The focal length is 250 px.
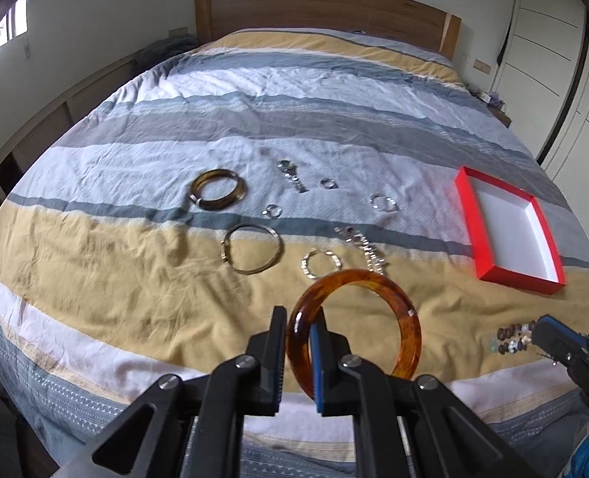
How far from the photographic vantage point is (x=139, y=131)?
1.495 ft

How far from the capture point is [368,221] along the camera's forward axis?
0.31m

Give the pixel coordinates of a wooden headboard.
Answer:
[322,10]

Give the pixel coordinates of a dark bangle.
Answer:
(217, 183)

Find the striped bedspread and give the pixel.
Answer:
(139, 258)

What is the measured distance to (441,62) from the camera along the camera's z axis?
1036mm

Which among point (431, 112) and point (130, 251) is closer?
point (130, 251)

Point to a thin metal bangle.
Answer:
(251,248)

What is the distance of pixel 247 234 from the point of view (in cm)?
29.1

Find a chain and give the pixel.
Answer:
(363,246)

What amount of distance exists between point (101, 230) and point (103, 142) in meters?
0.32

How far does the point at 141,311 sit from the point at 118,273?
0.216 ft

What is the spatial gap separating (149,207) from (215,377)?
0.31m

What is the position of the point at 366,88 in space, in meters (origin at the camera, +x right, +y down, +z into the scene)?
(0.225, -0.481, 0.671)

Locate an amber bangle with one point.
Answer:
[407, 320]

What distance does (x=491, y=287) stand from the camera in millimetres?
248

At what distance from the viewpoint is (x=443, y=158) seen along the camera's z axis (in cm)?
42.7

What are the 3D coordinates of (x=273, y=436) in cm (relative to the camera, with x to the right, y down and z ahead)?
(-1.8, 16.1, 15.7)

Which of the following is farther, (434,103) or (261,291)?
(434,103)

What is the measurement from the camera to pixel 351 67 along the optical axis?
2.736ft

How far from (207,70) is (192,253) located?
35.61 inches

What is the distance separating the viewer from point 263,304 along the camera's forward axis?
0.24 metres

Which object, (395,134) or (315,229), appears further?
(395,134)
